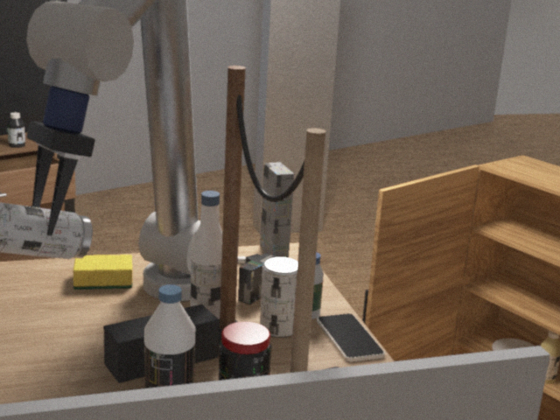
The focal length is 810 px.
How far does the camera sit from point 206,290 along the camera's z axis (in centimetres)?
135.2

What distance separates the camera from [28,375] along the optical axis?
3.952 feet

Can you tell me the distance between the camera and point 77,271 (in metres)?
1.466

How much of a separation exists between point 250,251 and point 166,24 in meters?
0.580

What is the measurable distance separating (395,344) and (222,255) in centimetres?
123.9

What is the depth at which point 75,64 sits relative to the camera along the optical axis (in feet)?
3.572

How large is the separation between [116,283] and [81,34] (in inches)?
22.06

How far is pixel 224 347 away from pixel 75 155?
33.2cm

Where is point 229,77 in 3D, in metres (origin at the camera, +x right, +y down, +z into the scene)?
(-0.075, -0.196, 1.192)

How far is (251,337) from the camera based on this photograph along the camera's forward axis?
3.561 ft

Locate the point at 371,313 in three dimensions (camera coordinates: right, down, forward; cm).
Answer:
(25.8, 29.3, 228.2)

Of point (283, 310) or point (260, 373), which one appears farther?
point (283, 310)

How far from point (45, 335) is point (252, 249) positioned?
517 mm

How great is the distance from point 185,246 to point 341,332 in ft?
1.015

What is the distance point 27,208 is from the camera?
3.706 ft

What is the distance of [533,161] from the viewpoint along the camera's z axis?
2.497m

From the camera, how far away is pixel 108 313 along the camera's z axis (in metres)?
1.400

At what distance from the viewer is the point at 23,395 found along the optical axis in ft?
3.791

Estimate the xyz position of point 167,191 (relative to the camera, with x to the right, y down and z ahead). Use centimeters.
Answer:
(-19.5, -3.3, 139.5)

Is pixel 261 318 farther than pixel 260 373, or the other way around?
pixel 261 318
